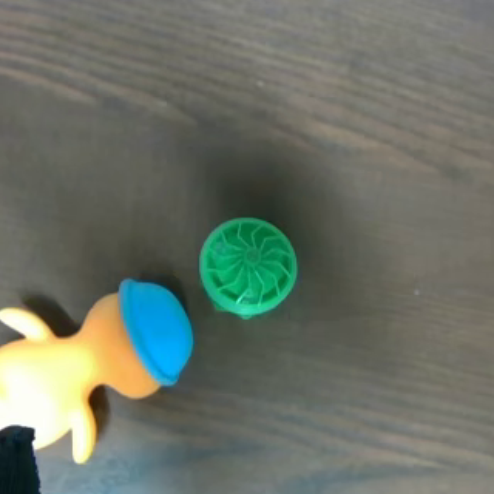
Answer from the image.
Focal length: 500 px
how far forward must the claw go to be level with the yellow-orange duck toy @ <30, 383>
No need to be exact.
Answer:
100 millimeters
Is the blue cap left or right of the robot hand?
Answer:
left
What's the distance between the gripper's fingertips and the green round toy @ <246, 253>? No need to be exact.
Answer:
174 millimeters
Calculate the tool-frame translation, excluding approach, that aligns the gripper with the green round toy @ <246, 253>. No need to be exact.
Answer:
left: 11 millimeters, then down: 33 millimeters
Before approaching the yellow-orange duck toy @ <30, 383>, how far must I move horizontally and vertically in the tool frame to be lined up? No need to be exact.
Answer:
left: 101 millimeters, then down: 62 millimeters
